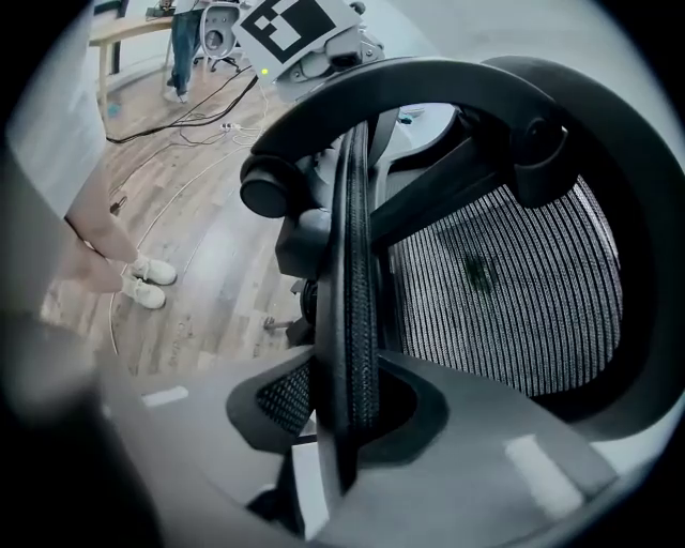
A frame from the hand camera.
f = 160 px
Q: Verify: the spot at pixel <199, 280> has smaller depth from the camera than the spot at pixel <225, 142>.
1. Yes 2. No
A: 1
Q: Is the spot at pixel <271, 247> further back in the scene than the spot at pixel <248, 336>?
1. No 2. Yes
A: 2
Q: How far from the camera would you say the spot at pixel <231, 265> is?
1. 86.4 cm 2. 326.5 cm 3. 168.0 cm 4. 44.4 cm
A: 1
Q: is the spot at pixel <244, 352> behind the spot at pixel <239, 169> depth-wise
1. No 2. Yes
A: 1
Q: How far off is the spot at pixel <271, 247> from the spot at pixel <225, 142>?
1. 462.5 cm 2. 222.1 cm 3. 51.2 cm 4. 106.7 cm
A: 4
